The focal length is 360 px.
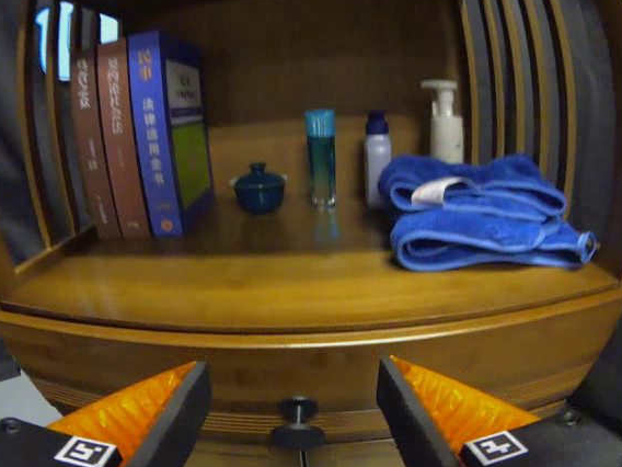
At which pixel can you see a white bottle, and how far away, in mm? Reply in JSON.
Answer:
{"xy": [377, 156], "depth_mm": 422}

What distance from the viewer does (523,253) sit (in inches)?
10.07

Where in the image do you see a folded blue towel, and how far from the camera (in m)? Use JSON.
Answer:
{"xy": [481, 203], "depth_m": 0.263}

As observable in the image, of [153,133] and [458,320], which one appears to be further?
[153,133]

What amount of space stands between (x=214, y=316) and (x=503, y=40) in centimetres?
49.7

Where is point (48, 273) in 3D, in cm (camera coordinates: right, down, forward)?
(-25.9, 4.9, 28.5)

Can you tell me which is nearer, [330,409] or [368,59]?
[330,409]

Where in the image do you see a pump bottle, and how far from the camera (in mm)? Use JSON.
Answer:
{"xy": [445, 122], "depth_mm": 421}

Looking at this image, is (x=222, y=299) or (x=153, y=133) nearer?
(x=222, y=299)

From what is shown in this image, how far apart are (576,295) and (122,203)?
0.46 meters

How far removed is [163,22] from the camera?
1.441 feet

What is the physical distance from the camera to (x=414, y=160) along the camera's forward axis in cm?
35.5

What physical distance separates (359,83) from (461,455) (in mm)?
522

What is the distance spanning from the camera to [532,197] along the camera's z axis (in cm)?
26.5

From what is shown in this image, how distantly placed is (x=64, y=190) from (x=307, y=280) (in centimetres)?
29.3

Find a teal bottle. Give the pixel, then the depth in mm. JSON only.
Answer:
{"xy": [321, 156], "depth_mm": 434}

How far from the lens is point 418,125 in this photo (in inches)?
19.82

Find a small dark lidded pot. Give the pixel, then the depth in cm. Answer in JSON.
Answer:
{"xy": [257, 189], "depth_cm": 42.1}

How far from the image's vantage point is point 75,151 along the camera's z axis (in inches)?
13.80

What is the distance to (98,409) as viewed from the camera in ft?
0.29

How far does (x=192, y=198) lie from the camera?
43.2 centimetres

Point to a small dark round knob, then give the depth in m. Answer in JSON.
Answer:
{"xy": [298, 421], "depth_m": 0.216}

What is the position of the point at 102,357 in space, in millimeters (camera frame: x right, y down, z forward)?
(-148, 105, 212)
